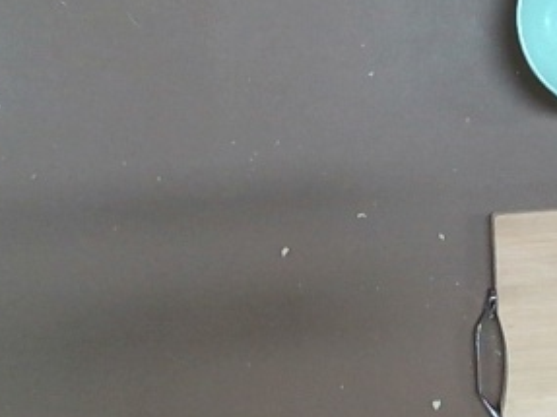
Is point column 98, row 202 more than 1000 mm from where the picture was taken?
nope
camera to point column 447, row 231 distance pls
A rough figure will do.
572 mm
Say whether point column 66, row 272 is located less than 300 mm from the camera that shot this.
nope
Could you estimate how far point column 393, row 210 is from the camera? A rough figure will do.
576 mm
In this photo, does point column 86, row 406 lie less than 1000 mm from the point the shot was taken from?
yep
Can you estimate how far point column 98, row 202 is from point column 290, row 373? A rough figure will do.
203 mm
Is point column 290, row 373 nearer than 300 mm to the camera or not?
nope
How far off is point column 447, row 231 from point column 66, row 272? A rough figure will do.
303 mm
